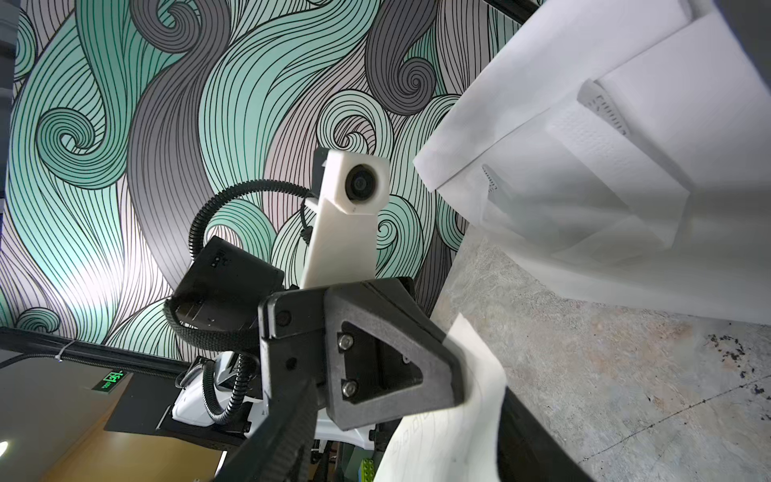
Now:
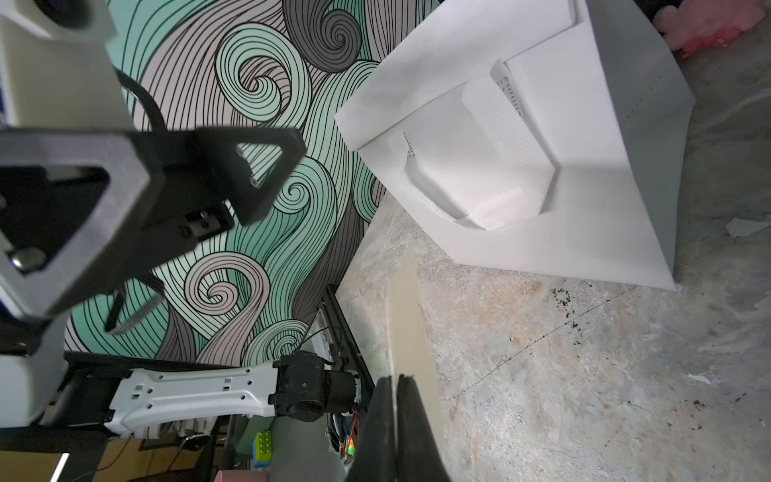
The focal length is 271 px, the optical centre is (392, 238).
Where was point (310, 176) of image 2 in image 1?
[397, 213]
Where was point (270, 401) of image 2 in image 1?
[371, 438]
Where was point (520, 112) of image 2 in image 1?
[624, 132]
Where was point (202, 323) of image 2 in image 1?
hidden
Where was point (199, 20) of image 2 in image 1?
[303, 100]
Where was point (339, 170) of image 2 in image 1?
[423, 204]
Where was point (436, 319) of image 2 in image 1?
[542, 363]
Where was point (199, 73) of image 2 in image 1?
[305, 141]
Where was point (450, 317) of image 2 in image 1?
[559, 362]
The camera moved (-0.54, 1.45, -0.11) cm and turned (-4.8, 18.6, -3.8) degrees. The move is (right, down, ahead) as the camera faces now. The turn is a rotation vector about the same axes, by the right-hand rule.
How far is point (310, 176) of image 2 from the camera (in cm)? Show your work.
In image 1: (397, 213)
Lens distortion: small
Corrected for the turn = (397, 213) rotated by (4.8, -18.6, 3.8) degrees = (308, 185)
Disparity in y = 185 - 176 = 9 px, too small to triangulate
Depth: about 63.8 cm
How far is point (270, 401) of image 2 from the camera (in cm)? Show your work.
In image 1: (371, 438)
Lens distortion: small, but non-square pixels can throw off triangulation
Depth: about 40.2 cm
